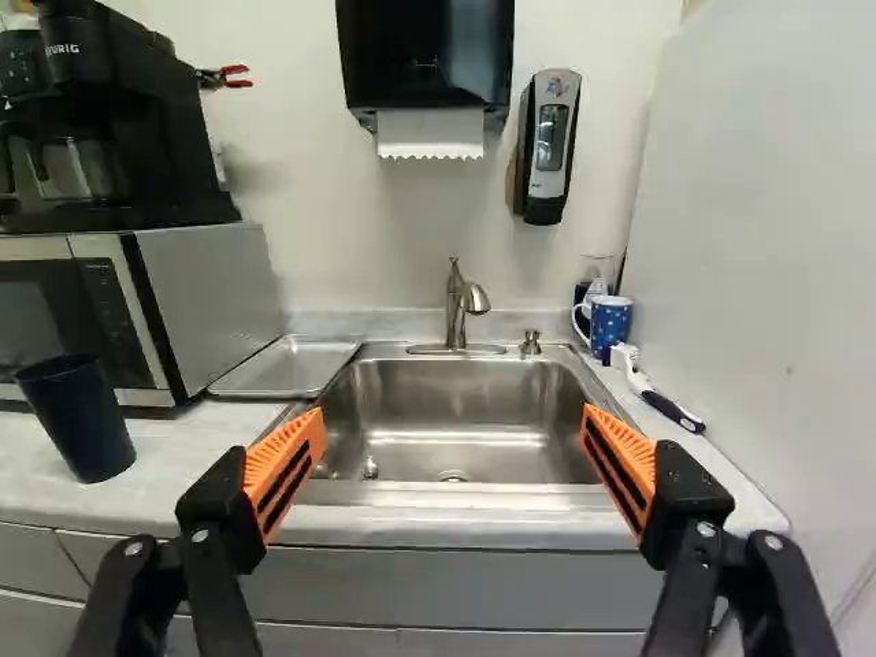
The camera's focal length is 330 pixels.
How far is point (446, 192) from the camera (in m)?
0.825
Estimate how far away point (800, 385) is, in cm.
37.0
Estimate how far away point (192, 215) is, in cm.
62.1
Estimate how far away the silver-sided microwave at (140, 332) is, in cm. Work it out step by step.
Real size ~ 29.4 cm
Opposite edges: (134, 232), (145, 405)
Size in the image = sqrt((145 - 134)**2 + (405 - 232)**2) = 173 px
Depth = focal length * real size / size in the image = 330 * 29.4 / 173 = 56.1 cm
